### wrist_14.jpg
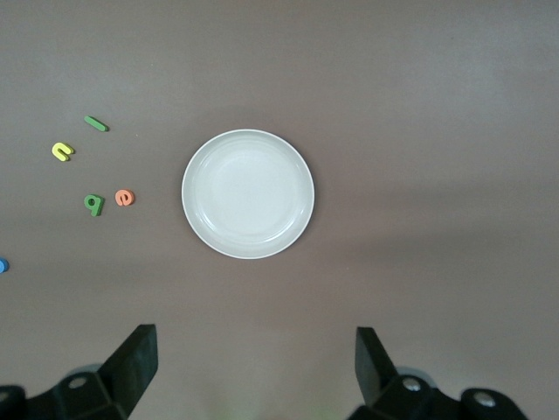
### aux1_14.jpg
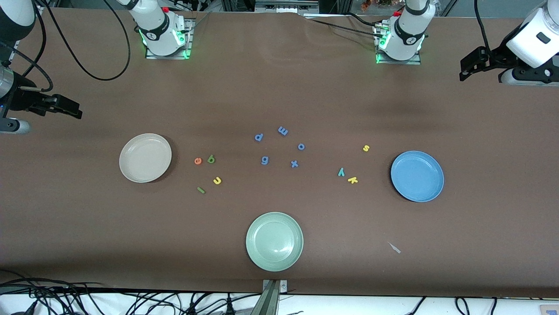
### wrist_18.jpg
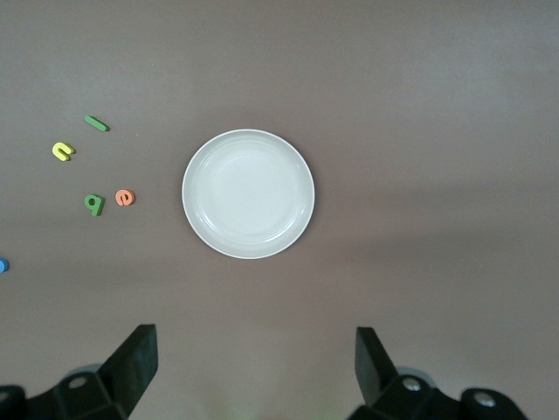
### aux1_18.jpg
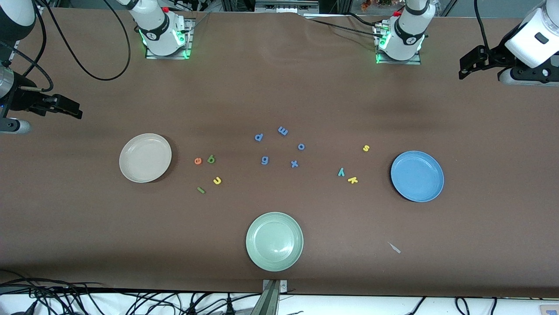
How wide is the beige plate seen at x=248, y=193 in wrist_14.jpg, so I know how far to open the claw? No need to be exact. 20 cm
